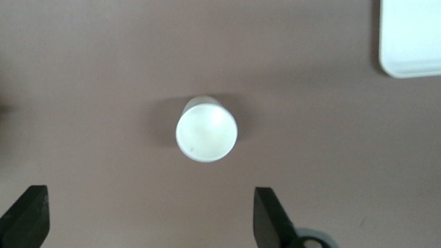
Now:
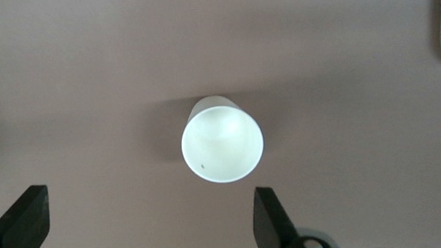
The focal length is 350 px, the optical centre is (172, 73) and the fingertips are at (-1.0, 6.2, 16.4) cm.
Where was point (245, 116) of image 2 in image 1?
[225, 111]
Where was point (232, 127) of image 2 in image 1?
[216, 119]
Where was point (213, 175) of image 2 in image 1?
[199, 156]
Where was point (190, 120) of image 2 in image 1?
[183, 114]
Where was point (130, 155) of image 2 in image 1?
[135, 141]
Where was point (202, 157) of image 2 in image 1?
[191, 143]
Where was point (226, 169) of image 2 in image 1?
[209, 152]
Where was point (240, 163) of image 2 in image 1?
[220, 147]
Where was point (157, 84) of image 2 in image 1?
[159, 85]
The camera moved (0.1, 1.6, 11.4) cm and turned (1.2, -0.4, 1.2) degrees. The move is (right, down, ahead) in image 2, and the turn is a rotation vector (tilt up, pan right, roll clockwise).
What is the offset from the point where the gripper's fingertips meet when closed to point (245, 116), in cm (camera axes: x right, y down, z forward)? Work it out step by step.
In image 1: (225, 111)
Lens distortion: small, but the point shifts too little to triangulate reliably
Depth by eye ≈ 33.8 cm
Right of the camera = (x − centre x) × depth ÷ focal length = (245 − 172) × 33.8 ÷ 350 = 7.0 cm
Down from the camera = (y − centre y) × depth ÷ focal length = (116 − 73) × 33.8 ÷ 350 = 4.2 cm
Offset = (right, down, depth) − fingertips = (7.0, 4.2, 33.8) − (-1.0, 6.2, 16.4) = (8.0, -2.0, 17.4) cm
Between the fingers? no
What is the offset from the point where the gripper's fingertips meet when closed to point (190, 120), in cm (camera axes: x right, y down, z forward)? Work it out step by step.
In image 1: (183, 114)
Lens distortion: small
Without the rotation = (183, 114) rotated by (-1.2, 0.4, -1.2) degrees = (186, 121)
Parallax in x = 186 − 190 = -4 px, too small to triangulate
Depth by eye ≈ 33.5 cm
Right of the camera = (x − centre x) × depth ÷ focal length = (190 − 172) × 33.5 ÷ 350 = 1.7 cm
Down from the camera = (y − centre y) × depth ÷ focal length = (120 − 73) × 33.5 ÷ 350 = 4.5 cm
Offset = (right, down, depth) − fingertips = (1.7, 4.5, 33.5) − (-1.0, 6.2, 16.4) = (2.7, -1.7, 17.1) cm
Between the fingers? no
